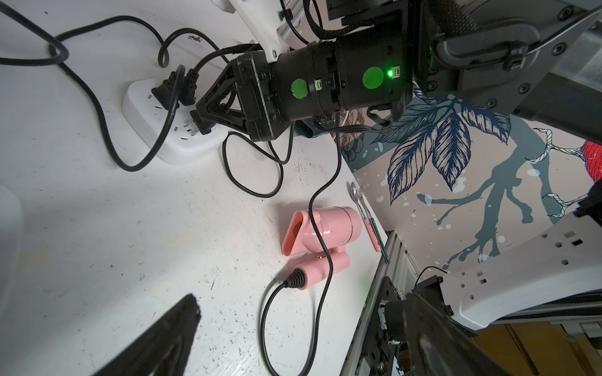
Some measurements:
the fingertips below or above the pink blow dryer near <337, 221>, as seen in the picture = below
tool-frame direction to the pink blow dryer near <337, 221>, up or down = down
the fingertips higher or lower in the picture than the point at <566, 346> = higher
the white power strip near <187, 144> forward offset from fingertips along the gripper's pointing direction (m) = 0.18
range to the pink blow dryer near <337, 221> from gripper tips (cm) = 26
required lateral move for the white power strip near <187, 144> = left
